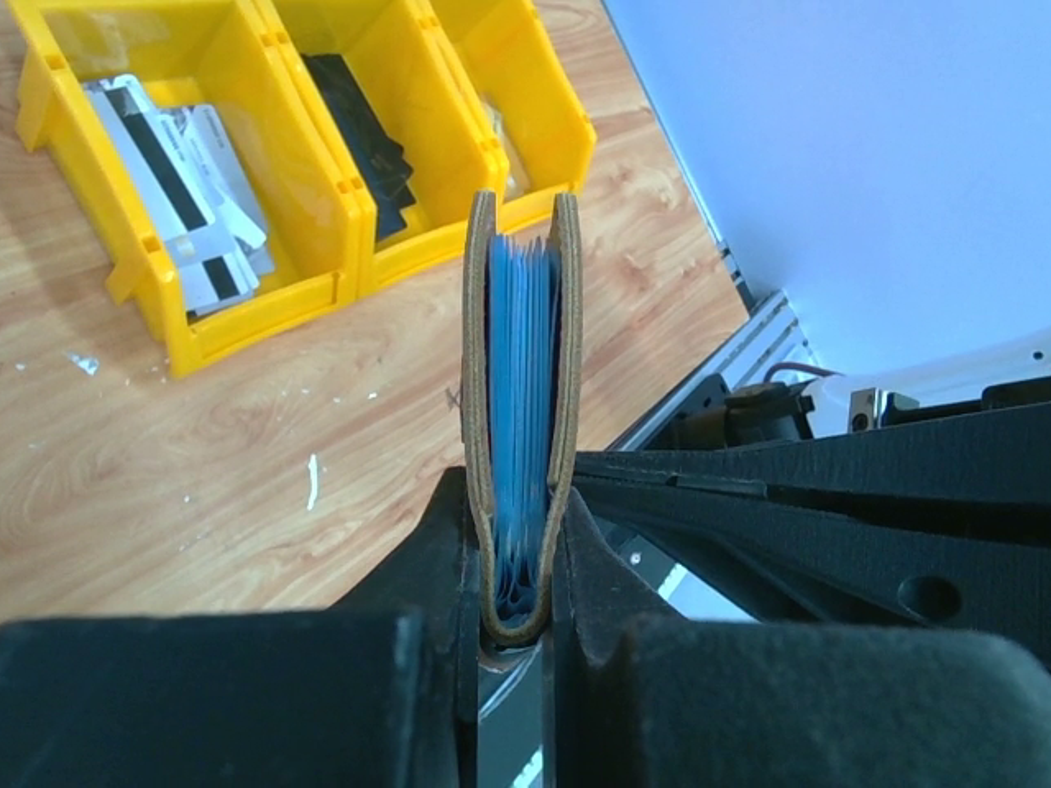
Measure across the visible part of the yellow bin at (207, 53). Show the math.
True size ≈ 13.4 cm
Edges: (81, 201), (309, 84)
Apparent size = √((309 − 81)² + (201 − 84)²) = 256 px
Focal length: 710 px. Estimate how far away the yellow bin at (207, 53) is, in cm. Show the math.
Depth = focal length × true size / apparent size = 710 × 13.4 / 256 = 37.2 cm
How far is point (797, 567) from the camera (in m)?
0.14
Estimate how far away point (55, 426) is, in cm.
35.0
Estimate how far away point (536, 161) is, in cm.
58.9
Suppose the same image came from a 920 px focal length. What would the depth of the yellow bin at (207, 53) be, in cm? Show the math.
Depth = focal length × true size / apparent size = 920 × 13.4 / 256 = 48.2 cm
